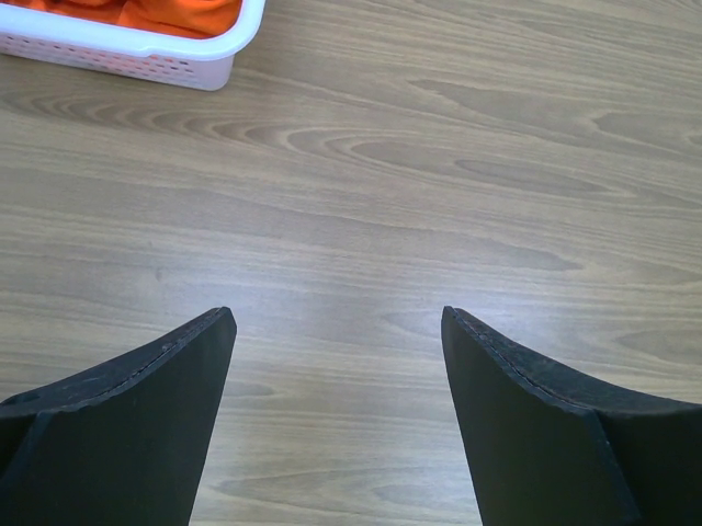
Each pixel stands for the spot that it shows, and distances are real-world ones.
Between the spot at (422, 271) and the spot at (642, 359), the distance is 21.6 centimetres.
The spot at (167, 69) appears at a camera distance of 32.0 centimetres.
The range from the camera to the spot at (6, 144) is 33.3 centimetres.
